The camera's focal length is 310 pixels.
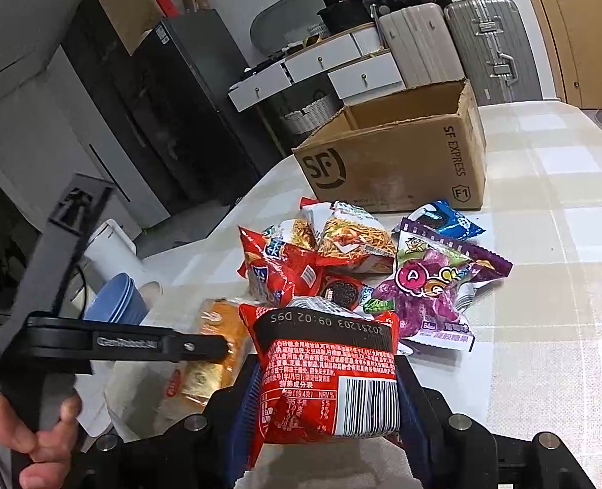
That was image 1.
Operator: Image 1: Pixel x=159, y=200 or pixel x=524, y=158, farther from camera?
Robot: Pixel x=159, y=200.
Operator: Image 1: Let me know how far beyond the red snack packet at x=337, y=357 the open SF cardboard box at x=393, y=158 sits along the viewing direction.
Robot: 0.7 feet.
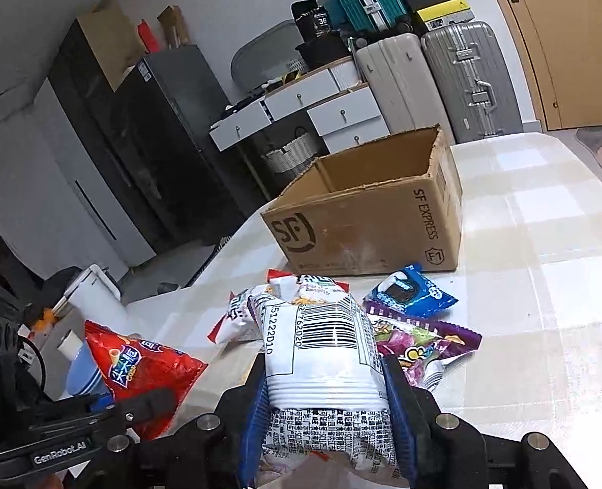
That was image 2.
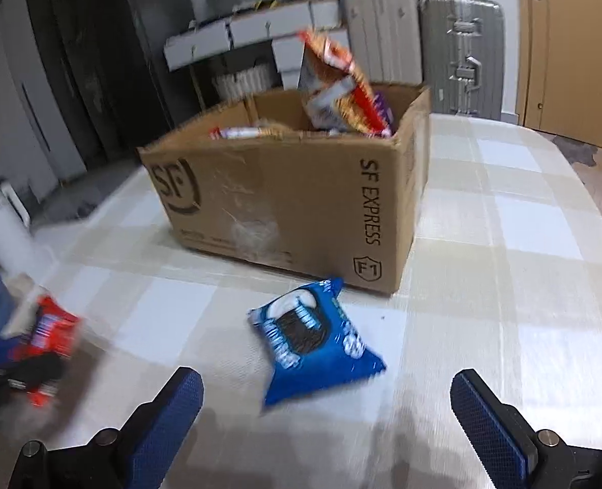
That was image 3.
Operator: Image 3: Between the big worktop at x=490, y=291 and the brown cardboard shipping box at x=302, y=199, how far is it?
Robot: 0.5 feet.
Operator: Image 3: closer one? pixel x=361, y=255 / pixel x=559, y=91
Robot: Pixel x=361, y=255.
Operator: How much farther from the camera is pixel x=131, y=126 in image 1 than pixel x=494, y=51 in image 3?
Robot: 4.7 feet.
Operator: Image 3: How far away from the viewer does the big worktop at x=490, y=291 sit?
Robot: 0.6 feet.
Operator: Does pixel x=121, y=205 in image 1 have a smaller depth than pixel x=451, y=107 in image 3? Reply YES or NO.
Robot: NO.
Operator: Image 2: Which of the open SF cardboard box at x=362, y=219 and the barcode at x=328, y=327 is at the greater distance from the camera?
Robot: The open SF cardboard box.
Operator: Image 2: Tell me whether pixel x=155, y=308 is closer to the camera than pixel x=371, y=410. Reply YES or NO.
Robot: NO.
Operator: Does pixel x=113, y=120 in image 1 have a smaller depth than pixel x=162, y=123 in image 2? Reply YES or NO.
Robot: NO.
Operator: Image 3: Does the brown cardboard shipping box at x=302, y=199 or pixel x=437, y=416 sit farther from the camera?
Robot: The brown cardboard shipping box at x=302, y=199.
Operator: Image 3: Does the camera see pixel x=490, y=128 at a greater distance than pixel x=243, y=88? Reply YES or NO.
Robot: NO.
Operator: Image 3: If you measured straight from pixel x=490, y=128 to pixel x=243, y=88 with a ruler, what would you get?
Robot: 4.9 feet.
